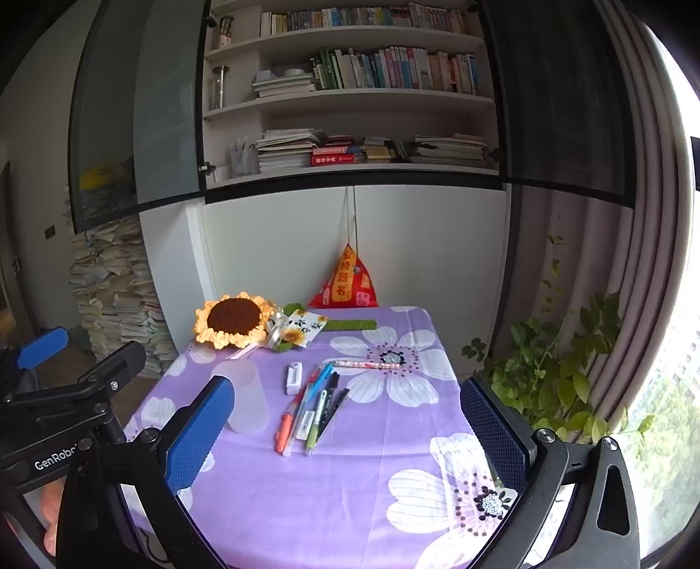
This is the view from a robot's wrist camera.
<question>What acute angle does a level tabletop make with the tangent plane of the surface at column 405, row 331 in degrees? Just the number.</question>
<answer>0</answer>
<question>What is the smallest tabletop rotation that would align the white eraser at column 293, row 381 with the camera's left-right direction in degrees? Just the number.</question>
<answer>83</answer>
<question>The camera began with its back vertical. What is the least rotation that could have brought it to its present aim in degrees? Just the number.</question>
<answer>22</answer>
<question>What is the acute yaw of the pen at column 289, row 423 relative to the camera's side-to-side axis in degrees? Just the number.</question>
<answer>80</answer>
